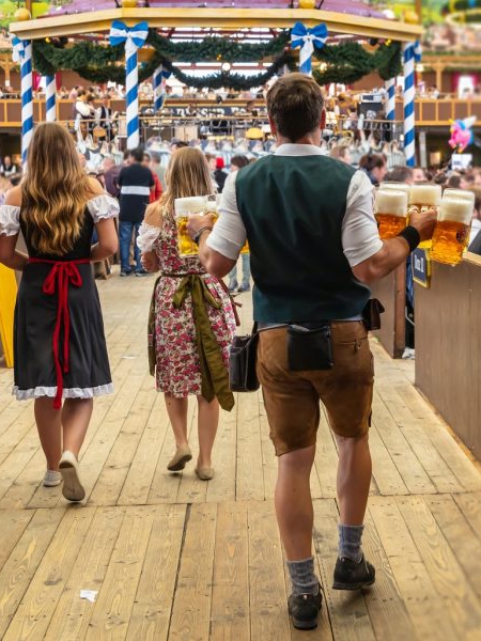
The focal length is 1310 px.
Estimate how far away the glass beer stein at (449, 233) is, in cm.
338.1
